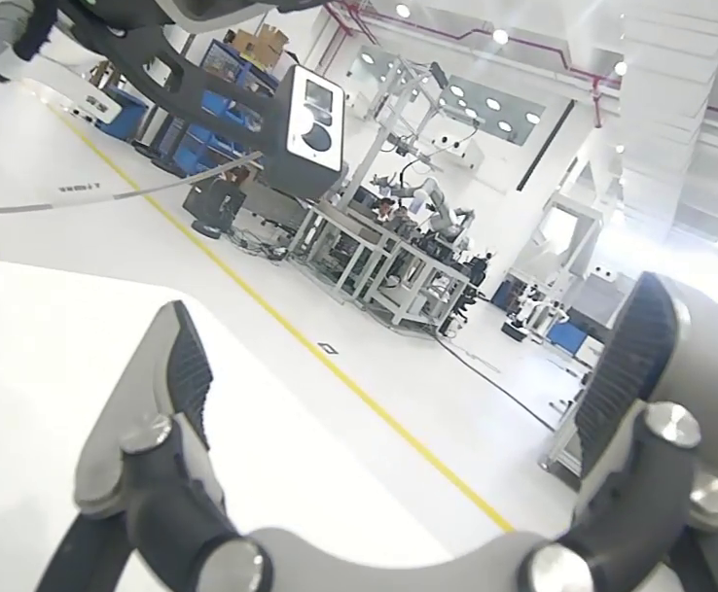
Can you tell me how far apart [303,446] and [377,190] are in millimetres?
4160

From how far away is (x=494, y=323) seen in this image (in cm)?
612.4

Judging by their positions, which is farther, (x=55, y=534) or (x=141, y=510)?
(x=55, y=534)

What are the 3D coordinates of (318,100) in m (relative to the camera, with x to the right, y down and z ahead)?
(-0.021, -0.111, 0.241)

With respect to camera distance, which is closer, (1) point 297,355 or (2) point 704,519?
(2) point 704,519

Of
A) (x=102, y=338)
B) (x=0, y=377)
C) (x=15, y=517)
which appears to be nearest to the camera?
(x=15, y=517)

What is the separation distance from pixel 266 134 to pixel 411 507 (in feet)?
6.176

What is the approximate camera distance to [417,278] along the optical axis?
4156 mm

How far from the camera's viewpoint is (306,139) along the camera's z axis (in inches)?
8.82

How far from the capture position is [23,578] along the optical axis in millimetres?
296

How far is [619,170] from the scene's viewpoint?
19.158ft

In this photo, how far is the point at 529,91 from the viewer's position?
602.2 centimetres

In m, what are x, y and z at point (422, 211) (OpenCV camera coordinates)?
(0.653, -0.842, 4.179)

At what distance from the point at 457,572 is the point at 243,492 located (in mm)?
435

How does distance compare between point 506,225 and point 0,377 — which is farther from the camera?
point 506,225

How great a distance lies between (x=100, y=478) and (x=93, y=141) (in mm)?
5046

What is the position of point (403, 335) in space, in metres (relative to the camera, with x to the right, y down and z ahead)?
(0.455, 0.362, 4.161)

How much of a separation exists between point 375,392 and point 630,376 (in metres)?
2.632

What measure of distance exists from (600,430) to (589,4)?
18.410 feet

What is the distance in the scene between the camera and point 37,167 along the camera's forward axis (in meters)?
2.939

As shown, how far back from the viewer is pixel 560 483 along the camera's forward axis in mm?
2929

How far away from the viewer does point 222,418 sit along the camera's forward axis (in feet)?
1.757

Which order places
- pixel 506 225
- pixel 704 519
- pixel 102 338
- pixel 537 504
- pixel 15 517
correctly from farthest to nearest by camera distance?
pixel 506 225, pixel 537 504, pixel 102 338, pixel 15 517, pixel 704 519
